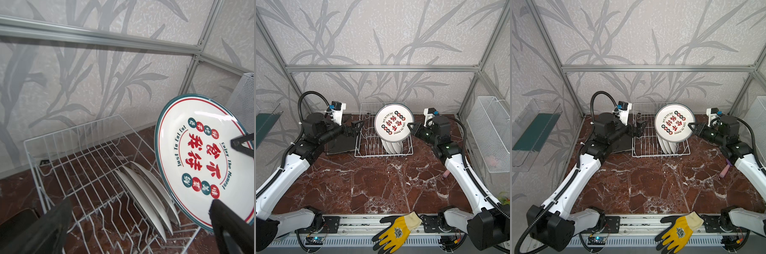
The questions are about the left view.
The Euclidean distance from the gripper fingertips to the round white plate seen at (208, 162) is 6.9 in.
